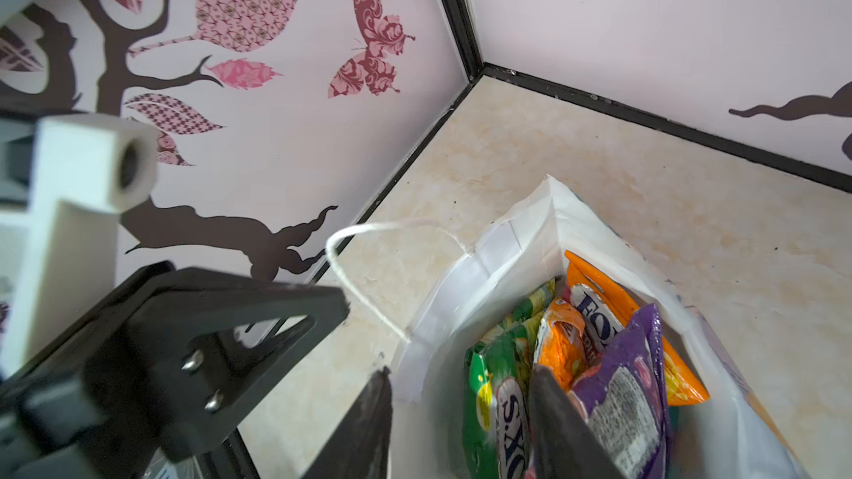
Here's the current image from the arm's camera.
**Question:** Should someone push the orange packet near (558, 352) rightward, as the camera sees it, to bring it within the gripper's reach?
A. yes
B. no
**Answer:** B.

**Question:** If a sonar at the camera pinged, whose echo would come back last, the large yellow snack packet near (601, 299) or the purple packet near (617, 393)?
A. the large yellow snack packet
B. the purple packet
**Answer:** A.

**Question:** With only the camera's flash lighting them and equally reflective surfaces, which should I tell someone will look brighter, the purple packet near (617, 393) or the large yellow snack packet near (601, 299)?
A. the large yellow snack packet
B. the purple packet
**Answer:** B.

